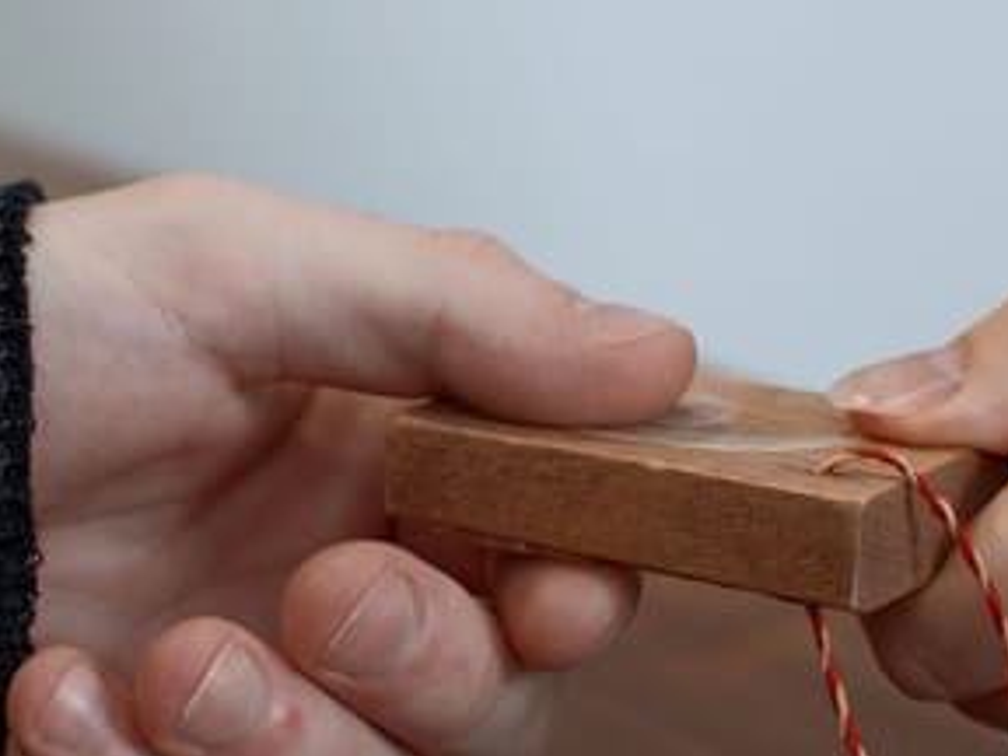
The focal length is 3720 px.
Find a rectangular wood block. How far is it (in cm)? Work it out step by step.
Pixel: (694, 495)
Edges: (386, 467), (967, 516)
Size in pixels = sqrt((967 - 386)^2 + (516 - 467)^2) = 583 px
Physical size ≈ 7.6 cm
Depth = focal length * physical size / size in pixels = 3720 * 7.6 / 583 = 48.5 cm
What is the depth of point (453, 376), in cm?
52.1
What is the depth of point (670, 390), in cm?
51.5
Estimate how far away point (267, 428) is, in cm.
57.2
